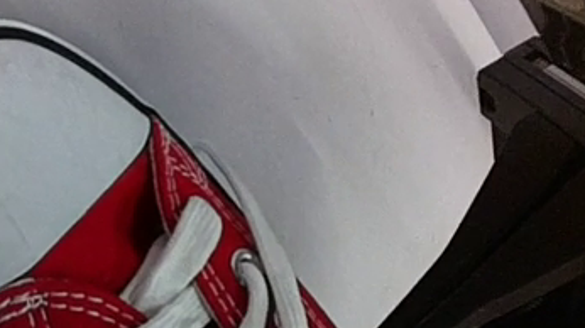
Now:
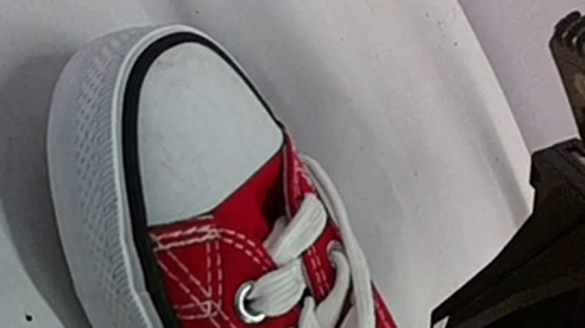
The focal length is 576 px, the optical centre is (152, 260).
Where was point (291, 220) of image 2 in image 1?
[169, 241]
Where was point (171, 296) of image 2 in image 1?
out of view
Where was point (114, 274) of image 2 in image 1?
out of view
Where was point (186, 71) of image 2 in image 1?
out of view
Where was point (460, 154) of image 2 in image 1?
[424, 79]
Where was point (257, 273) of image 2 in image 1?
out of view
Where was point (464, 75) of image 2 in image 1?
out of view
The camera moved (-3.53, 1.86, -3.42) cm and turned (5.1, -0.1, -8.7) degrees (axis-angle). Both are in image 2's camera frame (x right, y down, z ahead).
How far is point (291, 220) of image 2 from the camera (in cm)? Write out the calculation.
In image 1: (169, 241)
Lens distortion: small
Without the rotation = (169, 241) rotated by (-5.1, 0.1, 8.7) degrees = (169, 295)
Disparity in x = 169 − 291 = -122 px
Pixels from centre = 169 − 152 = 17 px
Depth = (focal length × move right − pixels from centre × move ahead) / disparity = (576 × (-3.53) − 17 × (-3.42)) / (-122) = (-2033.28 − (-58.14)) / (-122) = -1975.14 / (-122) = 16.2 cm
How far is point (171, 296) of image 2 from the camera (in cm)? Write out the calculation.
In image 1: out of view, so can't triangulate
Depth ≈ 13.1 cm
